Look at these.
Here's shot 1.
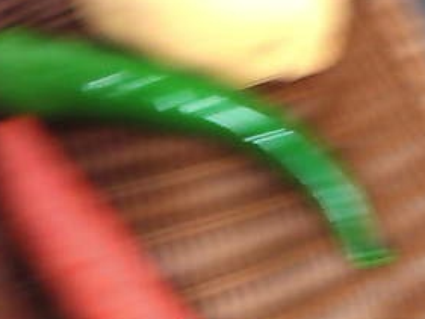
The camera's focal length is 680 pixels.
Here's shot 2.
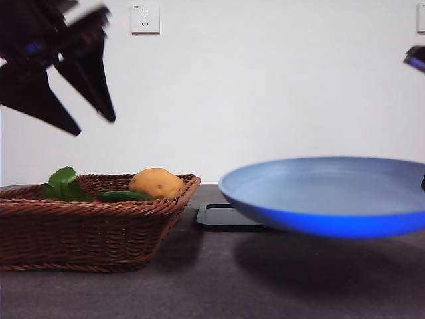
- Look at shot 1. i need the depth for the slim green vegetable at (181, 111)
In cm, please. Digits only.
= 25.8
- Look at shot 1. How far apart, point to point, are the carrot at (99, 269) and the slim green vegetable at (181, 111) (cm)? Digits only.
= 6.6
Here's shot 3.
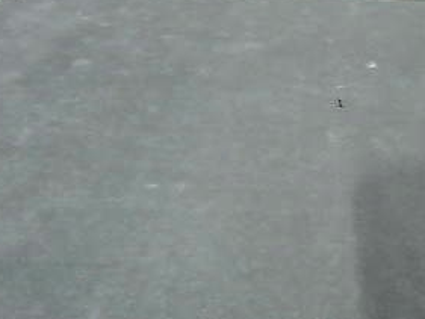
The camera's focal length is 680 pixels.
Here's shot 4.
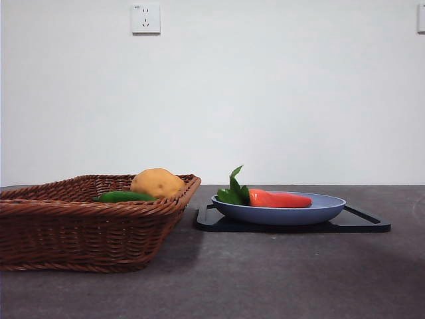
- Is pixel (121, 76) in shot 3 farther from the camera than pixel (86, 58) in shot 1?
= Yes
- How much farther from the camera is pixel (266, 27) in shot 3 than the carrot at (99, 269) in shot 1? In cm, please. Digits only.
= 43.7
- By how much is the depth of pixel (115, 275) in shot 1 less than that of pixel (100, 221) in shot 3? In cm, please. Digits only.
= 15.7
